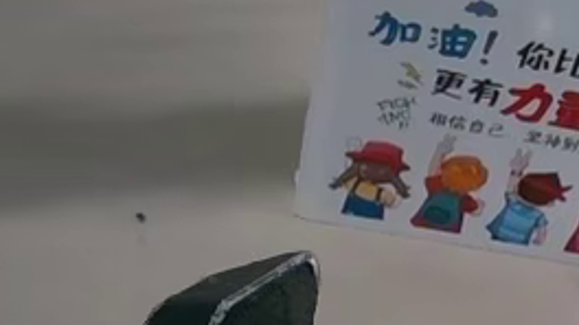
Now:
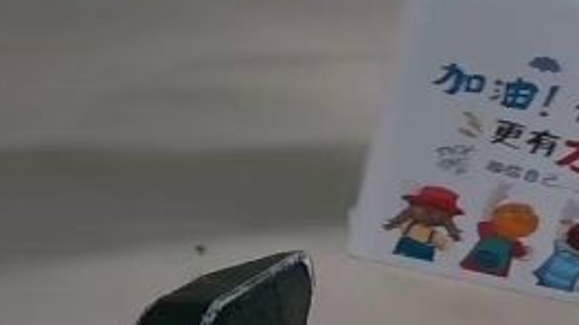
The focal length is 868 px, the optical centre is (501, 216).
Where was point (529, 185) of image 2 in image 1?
[475, 136]
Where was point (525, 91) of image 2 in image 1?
[463, 38]
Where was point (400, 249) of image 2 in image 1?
[348, 208]
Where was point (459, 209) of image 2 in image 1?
[405, 165]
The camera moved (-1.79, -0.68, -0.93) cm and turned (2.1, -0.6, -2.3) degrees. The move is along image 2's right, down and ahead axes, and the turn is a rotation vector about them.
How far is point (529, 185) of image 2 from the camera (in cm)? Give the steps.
Same point in image 1: (475, 136)
Lens distortion: small
Corrected for the turn = (475, 136) rotated by (-2.1, 0.6, 2.3) degrees = (487, 167)
Shift in x = 487 - 529 = -42 px
Pixels from centre = 487 - 501 = -14 px
Depth = (focal length × move right - pixels from centre × move ahead) / shift = (868 × (-1.79) - (-14) × (-0.93)) / (-42) = (-1553.72 - 13.02) / (-42) = -1566.74 / (-42) = 37.3 cm
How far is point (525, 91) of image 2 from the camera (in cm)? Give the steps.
Same point in image 1: (463, 38)
Lens distortion: small
Corrected for the turn = (463, 38) rotated by (-2.1, 0.6, 2.3) degrees = (479, 70)
Shift in x = 479 - 525 = -46 px
Pixels from centre = 479 - 501 = -22 px
Depth = (focal length × move right - pixels from centre × move ahead) / shift = (868 × (-1.79) - (-22) × (-0.93)) / (-46) = (-1553.72 - 20.46) / (-46) = -1574.18 / (-46) = 34.2 cm
